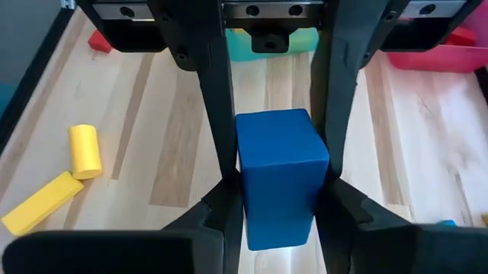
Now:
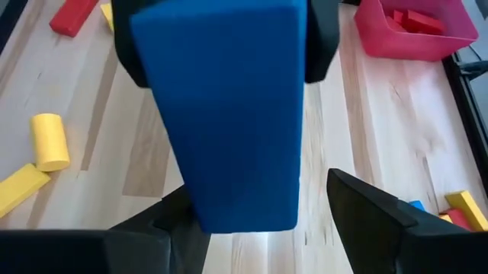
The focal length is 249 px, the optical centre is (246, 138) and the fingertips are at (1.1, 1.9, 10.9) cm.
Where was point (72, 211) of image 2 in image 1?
[103, 218]
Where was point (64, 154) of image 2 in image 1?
[97, 163]
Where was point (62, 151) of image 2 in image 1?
[95, 160]
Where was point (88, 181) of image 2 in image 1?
[118, 189]
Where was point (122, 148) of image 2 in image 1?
[150, 157]
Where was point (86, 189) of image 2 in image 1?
[116, 197]
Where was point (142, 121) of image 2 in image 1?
[169, 132]
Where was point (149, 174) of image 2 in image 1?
[174, 184]
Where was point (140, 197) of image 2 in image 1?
[166, 207]
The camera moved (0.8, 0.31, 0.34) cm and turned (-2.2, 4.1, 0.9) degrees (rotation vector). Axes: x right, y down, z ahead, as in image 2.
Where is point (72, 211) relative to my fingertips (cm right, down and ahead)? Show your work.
In image 1: (103, 218)
Lens distortion: small
Corrected for the turn = (103, 218) rotated by (2.2, -4.1, -0.9) degrees = (81, 213)
Shift in x = 81 − 72 = 9 px, too small to triangulate
Depth by eye ≈ 27.1 cm
Right of the camera ≈ -19.3 cm
Down from the camera ≈ 8.2 cm
Offset = (right, down, depth) − fingertips = (-19.3, 8.2, 27.1) − (1.1, 1.9, 10.9) = (-20.4, 6.3, 16.2) cm
If I closed now, would that point be between the fingertips? no
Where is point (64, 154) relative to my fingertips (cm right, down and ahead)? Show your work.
In image 1: (97, 163)
Lens distortion: small
Corrected for the turn = (97, 163) rotated by (2.2, -4.1, -0.9) degrees = (73, 157)
Shift in x = 73 − 64 = 9 px, too small to triangulate
Depth by eye ≈ 27.2 cm
Right of the camera ≈ -20.2 cm
Down from the camera ≈ 1.8 cm
Offset = (right, down, depth) − fingertips = (-20.2, 1.8, 27.2) − (1.1, 1.9, 10.9) = (-21.3, -0.1, 16.3) cm
If I closed now, would that point be between the fingertips? no
